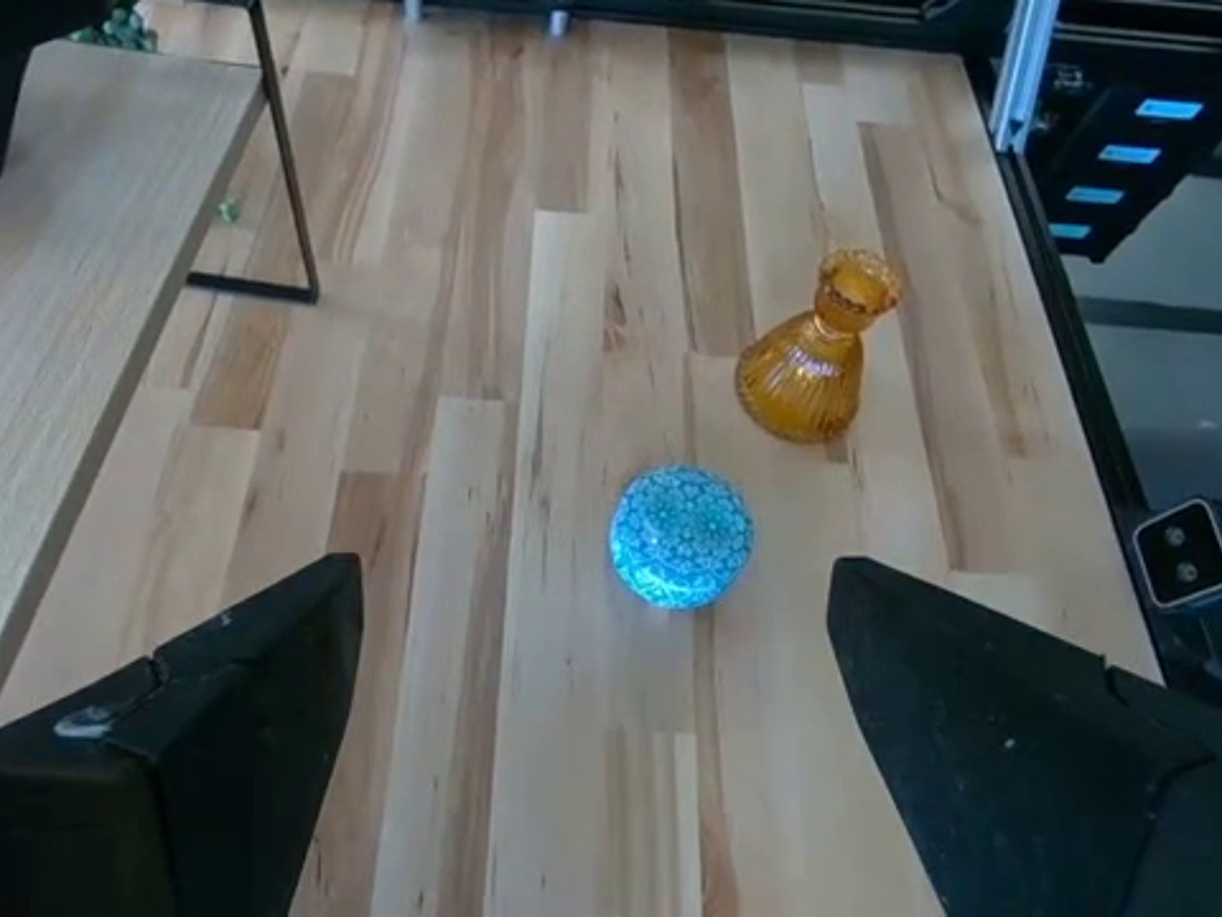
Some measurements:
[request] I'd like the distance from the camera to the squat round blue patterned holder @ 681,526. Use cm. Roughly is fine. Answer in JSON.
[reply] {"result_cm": 37}
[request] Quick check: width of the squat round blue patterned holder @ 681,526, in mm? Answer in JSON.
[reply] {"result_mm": 65}
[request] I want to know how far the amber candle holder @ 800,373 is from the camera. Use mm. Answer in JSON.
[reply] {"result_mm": 436}
